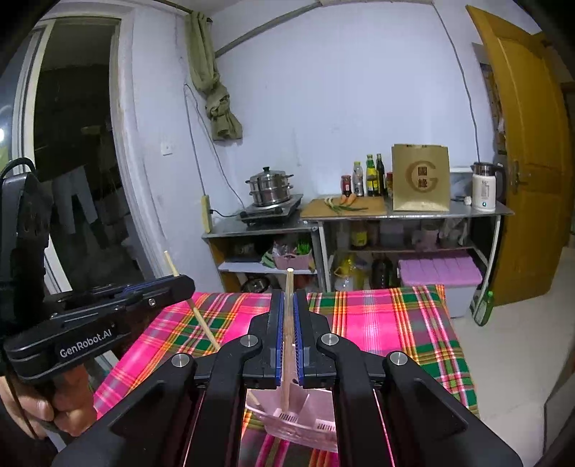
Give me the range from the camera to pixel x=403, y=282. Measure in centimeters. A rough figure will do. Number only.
109

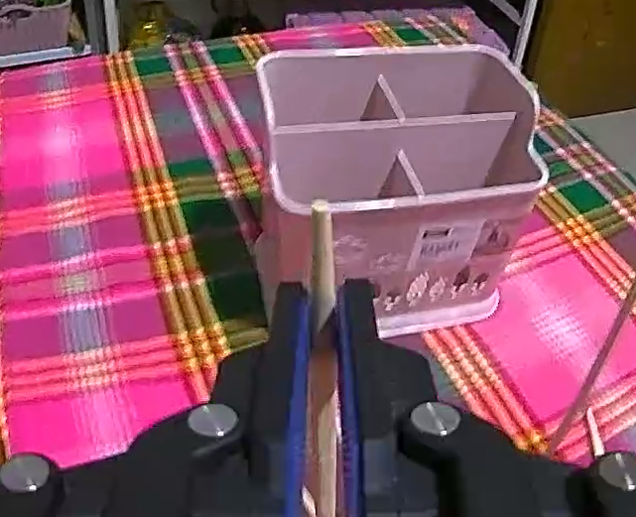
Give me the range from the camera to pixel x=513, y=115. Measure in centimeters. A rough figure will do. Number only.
33

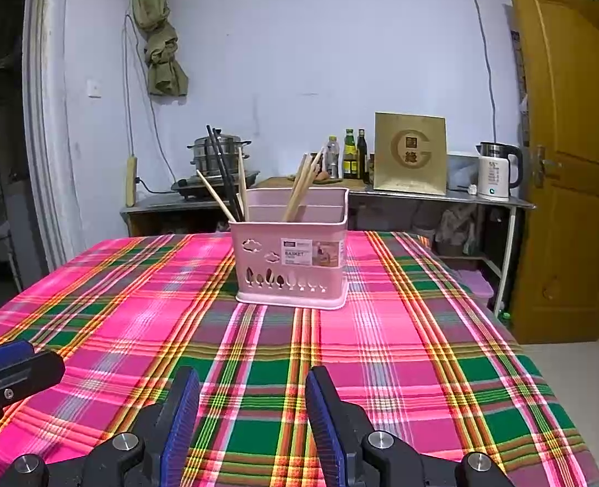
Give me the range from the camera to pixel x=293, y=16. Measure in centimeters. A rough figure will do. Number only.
154

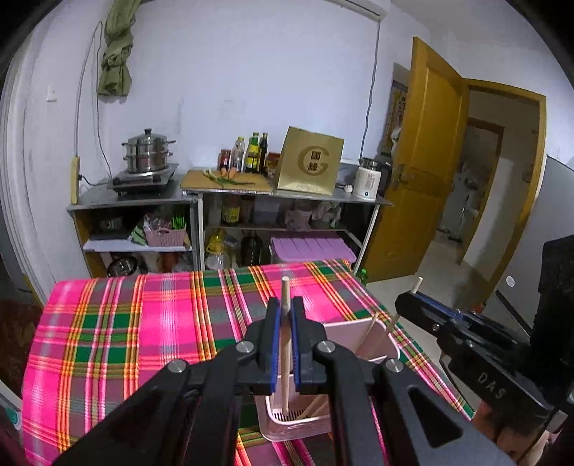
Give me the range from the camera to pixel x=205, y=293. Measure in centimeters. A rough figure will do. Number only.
43

